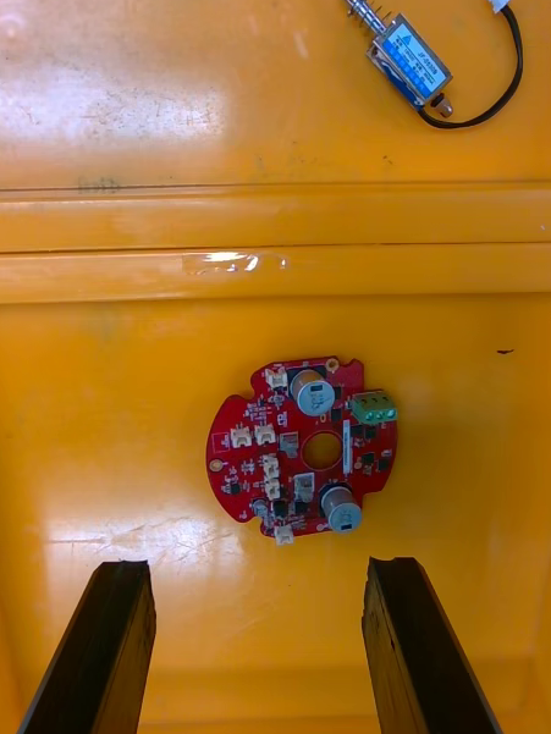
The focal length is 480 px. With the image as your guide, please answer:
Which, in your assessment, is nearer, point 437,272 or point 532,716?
point 437,272

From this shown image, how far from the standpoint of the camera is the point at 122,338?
215 millimetres

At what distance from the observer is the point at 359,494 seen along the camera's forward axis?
0.24 metres

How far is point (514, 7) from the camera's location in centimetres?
17.9

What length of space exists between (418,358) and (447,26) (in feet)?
0.44

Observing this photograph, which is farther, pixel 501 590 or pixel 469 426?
pixel 501 590

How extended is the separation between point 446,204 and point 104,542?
0.743 ft

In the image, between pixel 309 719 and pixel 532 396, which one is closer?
pixel 532 396

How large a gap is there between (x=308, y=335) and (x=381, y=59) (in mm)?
112

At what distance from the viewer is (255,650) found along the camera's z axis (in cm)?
27.9

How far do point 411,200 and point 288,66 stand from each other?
0.09 meters

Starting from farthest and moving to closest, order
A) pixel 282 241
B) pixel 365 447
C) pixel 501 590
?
pixel 501 590 > pixel 365 447 > pixel 282 241

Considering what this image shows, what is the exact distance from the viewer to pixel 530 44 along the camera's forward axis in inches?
7.23

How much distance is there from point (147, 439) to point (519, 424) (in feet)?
0.60

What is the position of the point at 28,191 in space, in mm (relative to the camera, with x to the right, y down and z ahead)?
(-103, -74, 194)

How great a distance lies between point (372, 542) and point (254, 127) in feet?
0.69

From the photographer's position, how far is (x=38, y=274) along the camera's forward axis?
14.3cm

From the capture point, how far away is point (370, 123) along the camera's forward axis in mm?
191

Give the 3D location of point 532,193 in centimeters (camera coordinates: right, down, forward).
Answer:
(7.5, -5.1, 14.0)

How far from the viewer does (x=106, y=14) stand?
17.4 cm

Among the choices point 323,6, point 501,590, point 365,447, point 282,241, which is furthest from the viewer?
point 501,590

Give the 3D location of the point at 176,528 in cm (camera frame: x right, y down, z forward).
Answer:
(-5.1, 8.3, 25.0)

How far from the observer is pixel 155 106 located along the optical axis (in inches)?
7.30
